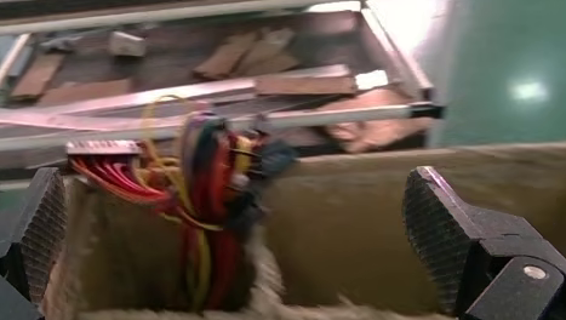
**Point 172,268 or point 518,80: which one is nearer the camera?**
Point 172,268.

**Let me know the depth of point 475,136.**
Approx. 6.5 feet.

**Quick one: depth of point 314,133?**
Approx. 4.0 feet.

